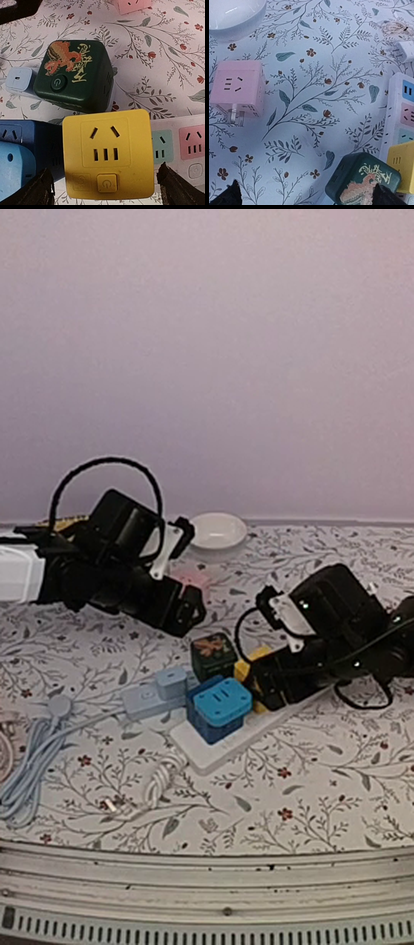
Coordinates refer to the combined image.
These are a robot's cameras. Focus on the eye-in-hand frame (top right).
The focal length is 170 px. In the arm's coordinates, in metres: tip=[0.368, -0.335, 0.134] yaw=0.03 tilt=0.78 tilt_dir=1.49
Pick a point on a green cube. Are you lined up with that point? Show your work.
Green cube: pixel (363, 184)
Where the gripper would land if it went straight down: (298, 179)
Offset right in the picture ~ 0.056 m
Offset up in the picture ~ -0.001 m
Picture right, in the arm's axes = (cos(yaw), sin(yaw)) = (cos(0.03), sin(0.03)) = (1.000, 0.030)
Picture up, in the arm's axes = (-sin(yaw), cos(yaw)) = (-0.030, 1.000)
Move = offset right * picture right + offset up * picture up = 0.056 * (1.000, 0.030) + (-0.001) * (-0.030, 1.000) = (0.056, 0.001) m
Target = tip + move = (0.368, -0.335) + (0.056, 0.001) = (0.424, -0.334) m
Distance to move = sqrt(0.056**2 + 0.001**2) = 0.056 m
Lined up (within 0.02 m)? 0.056 >= 0.02, so no
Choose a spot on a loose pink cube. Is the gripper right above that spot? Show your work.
Loose pink cube: pixel (237, 88)
Where the gripper would land if it went straight down: (298, 179)
Offset right in the picture ~ -0.073 m
Offset up in the picture ~ 0.103 m
Picture right, in the arm's axes = (cos(yaw), sin(yaw)) = (cos(0.03), sin(0.03)) = (1.000, 0.030)
Picture up, in the arm's axes = (-sin(yaw), cos(yaw)) = (-0.030, 1.000)
Move = offset right * picture right + offset up * picture up = -0.073 * (1.000, 0.030) + 0.103 * (-0.030, 1.000) = (-0.076, 0.101) m
Target = tip + move = (0.368, -0.335) + (-0.076, 0.101) = (0.292, -0.234) m
Distance to move = sqrt((-0.076)**2 + 0.101**2) = 0.126 m
Lined up (within 0.02 m)? 0.126 >= 0.02, so no
